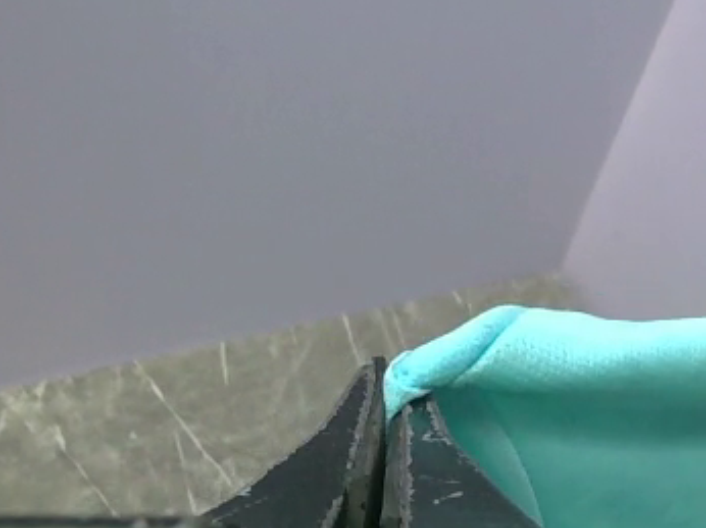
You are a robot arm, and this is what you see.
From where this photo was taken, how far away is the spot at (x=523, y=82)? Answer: 86.1 centimeters or so.
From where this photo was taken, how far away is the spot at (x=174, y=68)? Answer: 65.8 centimeters or so.
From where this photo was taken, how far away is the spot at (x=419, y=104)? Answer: 80.7 centimeters or so.
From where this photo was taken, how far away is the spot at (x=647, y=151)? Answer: 95.5 centimeters or so.
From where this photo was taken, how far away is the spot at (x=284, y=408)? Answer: 80.0 centimeters or so.
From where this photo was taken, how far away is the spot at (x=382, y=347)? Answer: 90.2 centimeters or so.
